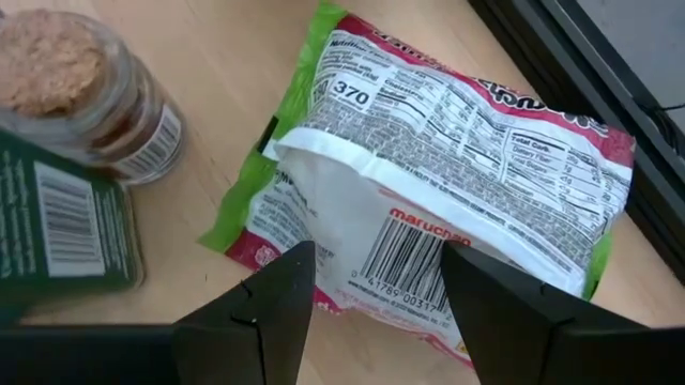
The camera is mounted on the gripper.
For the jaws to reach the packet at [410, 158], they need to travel 0.010 m right, 0.029 m up and 0.007 m forward.
